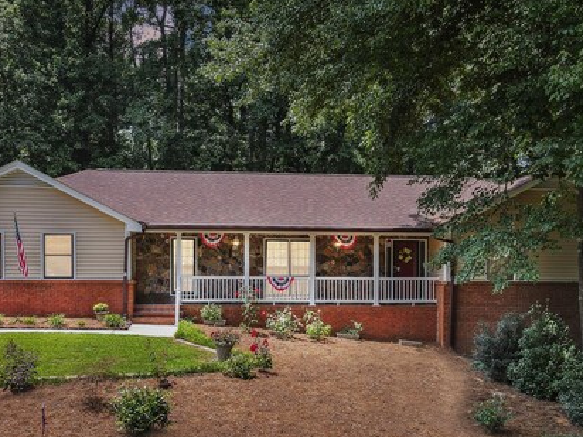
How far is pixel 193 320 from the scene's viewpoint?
1482cm

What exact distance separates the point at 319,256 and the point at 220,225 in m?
4.15

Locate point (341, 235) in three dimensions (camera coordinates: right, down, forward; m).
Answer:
(1.57, 0.57, 16.14)

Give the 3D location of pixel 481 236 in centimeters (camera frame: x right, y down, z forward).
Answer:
(418, 43, 1134)

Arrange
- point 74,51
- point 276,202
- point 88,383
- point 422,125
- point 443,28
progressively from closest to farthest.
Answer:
point 88,383, point 443,28, point 422,125, point 276,202, point 74,51

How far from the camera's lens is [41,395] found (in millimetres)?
7776

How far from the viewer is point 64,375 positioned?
348 inches

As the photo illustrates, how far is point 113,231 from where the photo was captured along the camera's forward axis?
1561 cm

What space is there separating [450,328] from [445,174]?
15.7ft

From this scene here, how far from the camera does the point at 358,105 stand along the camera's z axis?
42.8 ft

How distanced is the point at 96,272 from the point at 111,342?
450cm

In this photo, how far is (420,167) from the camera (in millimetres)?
12889

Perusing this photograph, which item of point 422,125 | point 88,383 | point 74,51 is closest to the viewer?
point 88,383

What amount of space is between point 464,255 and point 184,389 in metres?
6.67

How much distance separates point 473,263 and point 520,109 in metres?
3.25

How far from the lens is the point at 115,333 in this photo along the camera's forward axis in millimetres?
12736

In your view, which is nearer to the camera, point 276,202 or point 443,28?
point 443,28

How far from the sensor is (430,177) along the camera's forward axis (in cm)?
1428

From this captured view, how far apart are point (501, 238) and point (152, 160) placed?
74.7 feet

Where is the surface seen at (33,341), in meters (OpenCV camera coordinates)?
(-5.90, 2.82, 11.33)

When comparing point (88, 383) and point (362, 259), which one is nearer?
point (88, 383)

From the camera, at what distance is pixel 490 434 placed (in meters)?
7.74

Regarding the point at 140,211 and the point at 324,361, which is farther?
the point at 140,211
